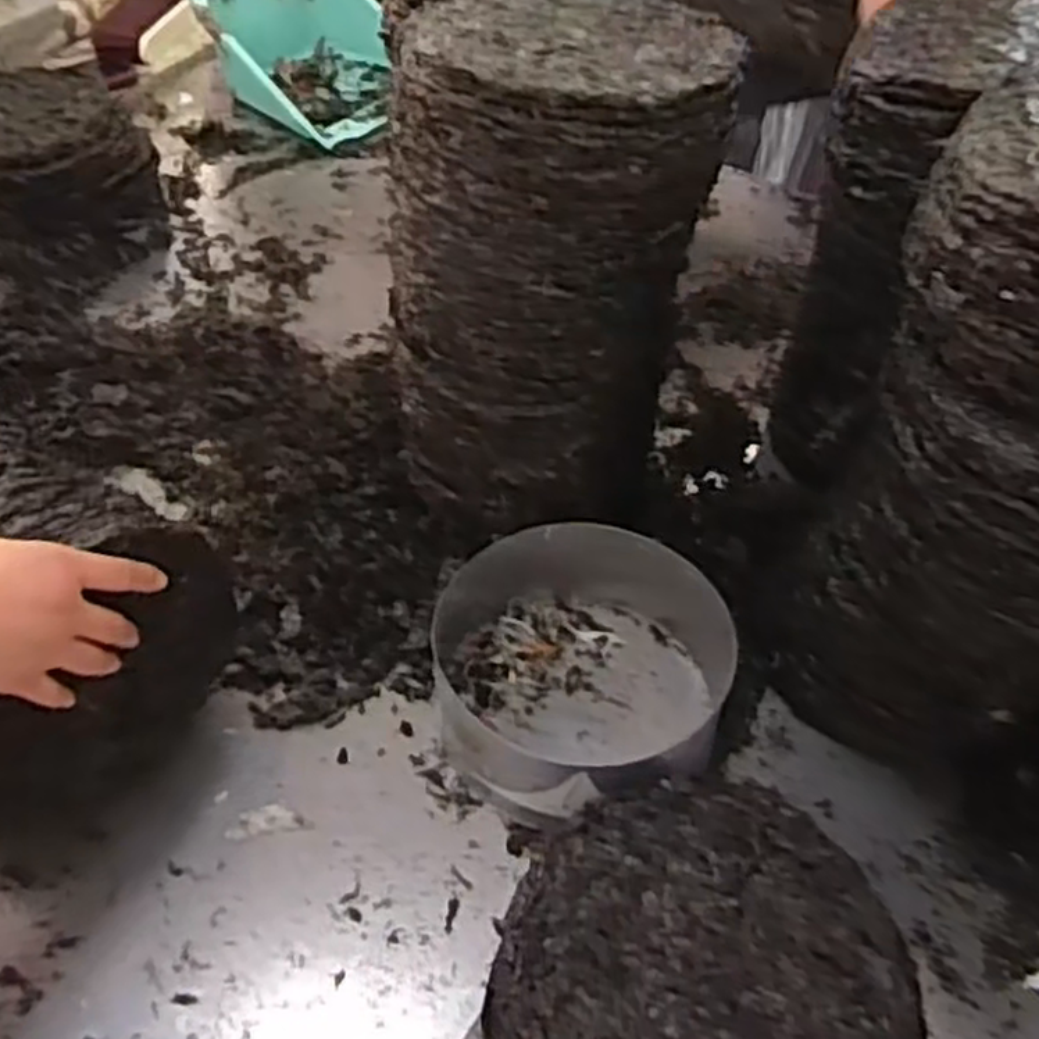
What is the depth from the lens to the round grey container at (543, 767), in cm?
73.9
